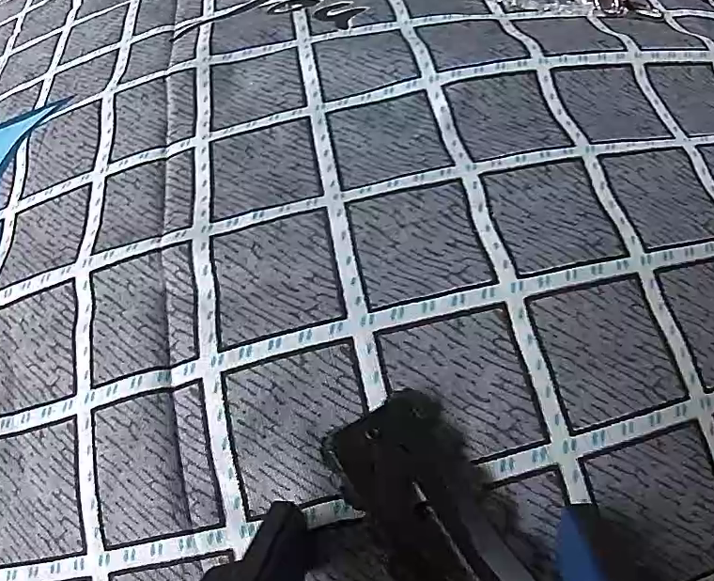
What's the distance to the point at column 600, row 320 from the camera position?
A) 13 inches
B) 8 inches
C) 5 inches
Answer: C
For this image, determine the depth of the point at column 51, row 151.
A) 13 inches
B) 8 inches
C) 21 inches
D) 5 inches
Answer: B
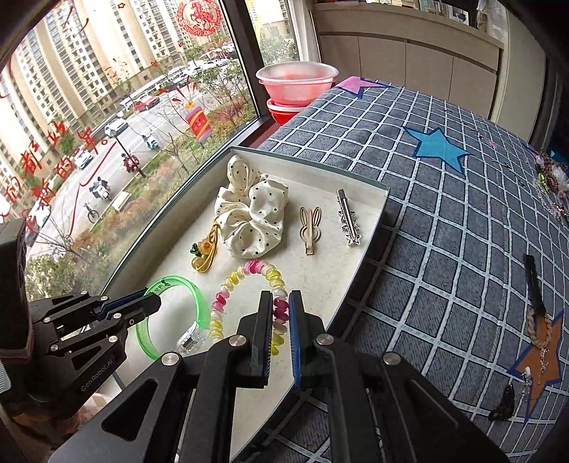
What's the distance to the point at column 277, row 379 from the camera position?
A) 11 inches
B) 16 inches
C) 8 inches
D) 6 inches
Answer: D
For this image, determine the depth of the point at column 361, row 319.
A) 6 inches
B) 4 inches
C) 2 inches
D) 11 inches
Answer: A
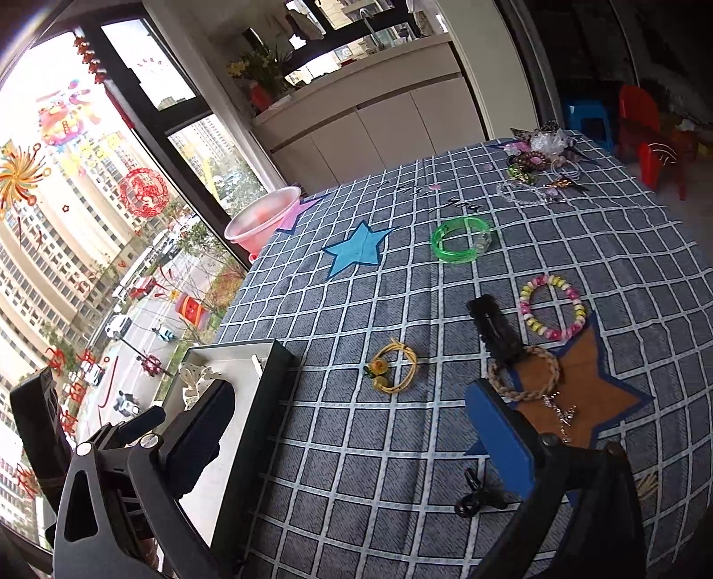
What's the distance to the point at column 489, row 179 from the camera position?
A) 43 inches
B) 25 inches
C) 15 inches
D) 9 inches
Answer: C
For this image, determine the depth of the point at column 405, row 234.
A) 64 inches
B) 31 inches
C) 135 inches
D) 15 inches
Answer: D
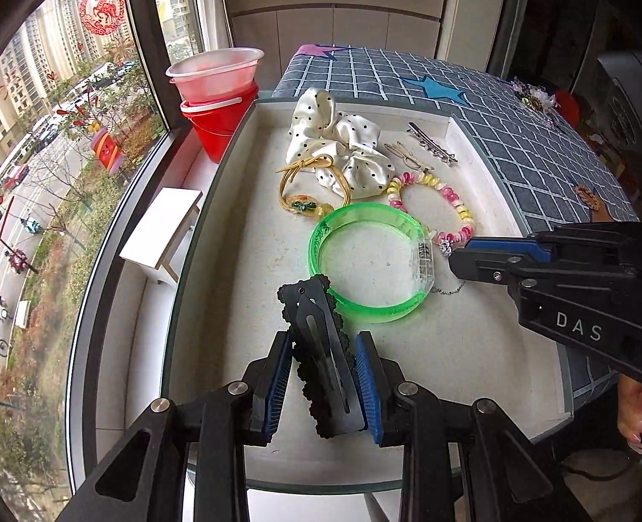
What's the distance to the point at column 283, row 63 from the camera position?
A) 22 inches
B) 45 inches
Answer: B
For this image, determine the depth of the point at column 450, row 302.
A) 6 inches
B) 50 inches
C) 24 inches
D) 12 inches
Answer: A
